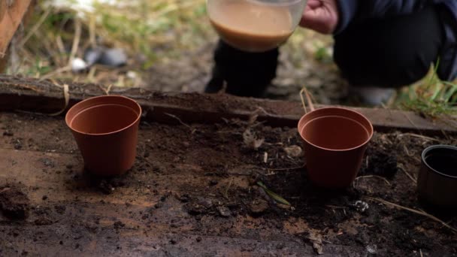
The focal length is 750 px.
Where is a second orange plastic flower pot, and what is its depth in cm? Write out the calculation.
Location: (334, 144)
Opposite edges: (333, 188), (334, 107)
Size in the image = sqrt((334 - 333)^2 + (188 - 107)^2) = 81 px
Actual size: about 11.7 cm
Depth = focal length * actual size / size in the image = 750 * 11.7 / 81 = 108.3 cm
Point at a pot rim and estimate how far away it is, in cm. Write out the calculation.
Location: (338, 149)
Opposite edges: (298, 128), (373, 130)
Size in the image = sqrt((373 - 298)^2 + (130 - 128)^2) = 75 px
Actual size: about 10.8 cm
Depth = focal length * actual size / size in the image = 750 * 10.8 / 75 = 108.0 cm
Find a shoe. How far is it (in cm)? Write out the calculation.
Location: (372, 95)
Opposite edges: (349, 92), (392, 96)
Size in the image = sqrt((392 - 349)^2 + (96 - 92)^2) = 43 px
Actual size: about 8.6 cm
Depth = focal length * actual size / size in the image = 750 * 8.6 / 43 = 150.0 cm
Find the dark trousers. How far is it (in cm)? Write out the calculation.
Location: (352, 55)
Opposite edges: (212, 78), (442, 40)
Size in the image = sqrt((442 - 212)^2 + (78 - 40)^2) = 233 px
Actual size: about 42.7 cm
Depth = focal length * actual size / size in the image = 750 * 42.7 / 233 = 137.4 cm
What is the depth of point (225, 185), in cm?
107.7
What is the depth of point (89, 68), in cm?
158.1
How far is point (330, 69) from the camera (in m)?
1.655
